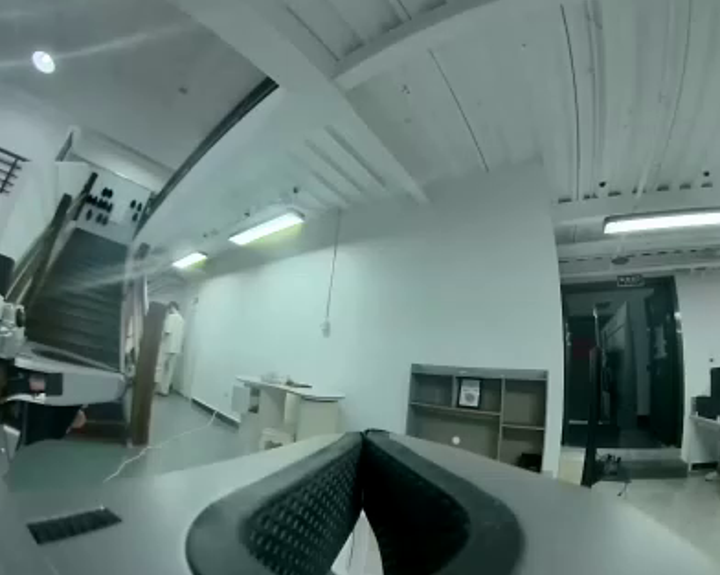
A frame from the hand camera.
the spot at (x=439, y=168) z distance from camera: 2.2 meters.
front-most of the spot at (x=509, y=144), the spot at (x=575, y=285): The spot at (x=509, y=144).
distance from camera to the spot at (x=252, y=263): 3.9 meters.
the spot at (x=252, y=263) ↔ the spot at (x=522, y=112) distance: 3.7 meters.
